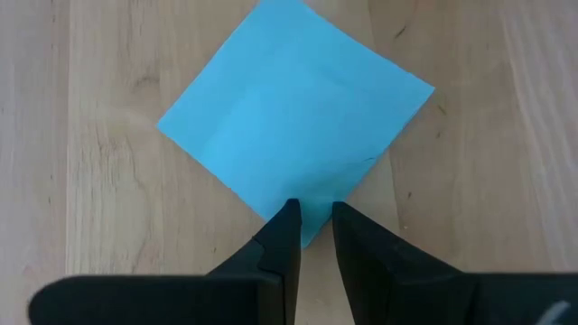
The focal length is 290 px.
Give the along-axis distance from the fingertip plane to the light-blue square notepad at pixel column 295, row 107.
Around 0.3 in to go.
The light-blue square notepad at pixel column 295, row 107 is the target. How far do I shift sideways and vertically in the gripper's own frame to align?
Move the gripper 0.3 in to the left and 1.5 in up.
